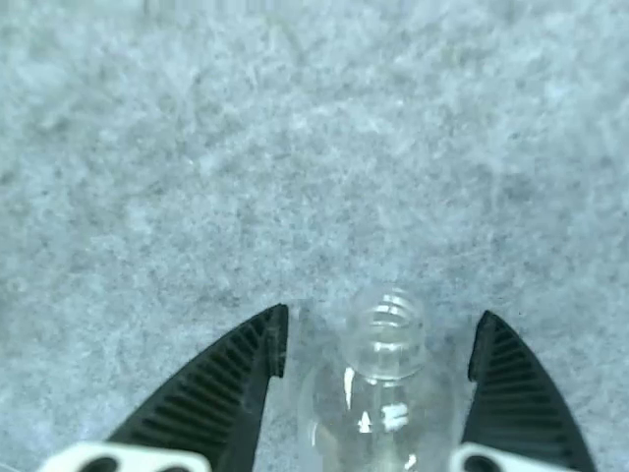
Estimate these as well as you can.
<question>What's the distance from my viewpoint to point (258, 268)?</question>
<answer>Around 119 mm</answer>
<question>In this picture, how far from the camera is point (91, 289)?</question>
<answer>Around 123 mm</answer>
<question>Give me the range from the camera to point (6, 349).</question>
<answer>Around 133 mm</answer>
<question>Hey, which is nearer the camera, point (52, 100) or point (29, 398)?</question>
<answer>Point (52, 100)</answer>
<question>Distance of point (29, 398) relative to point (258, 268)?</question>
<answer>Around 90 mm</answer>
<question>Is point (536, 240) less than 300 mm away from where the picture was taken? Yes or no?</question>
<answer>Yes</answer>
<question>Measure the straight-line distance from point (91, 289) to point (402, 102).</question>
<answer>Around 97 mm</answer>
